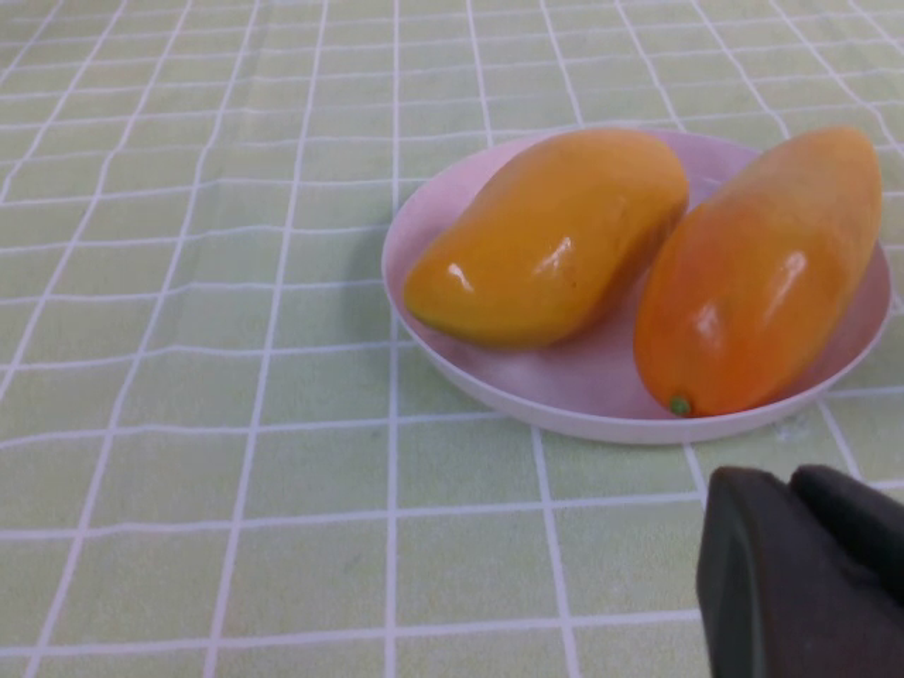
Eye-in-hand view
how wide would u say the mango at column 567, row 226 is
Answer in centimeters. 6.2 centimeters.
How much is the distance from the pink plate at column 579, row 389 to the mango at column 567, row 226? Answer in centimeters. 5.5 centimeters.
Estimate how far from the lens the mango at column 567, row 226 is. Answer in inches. 10.9 inches.
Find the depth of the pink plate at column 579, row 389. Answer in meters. 0.289 meters.
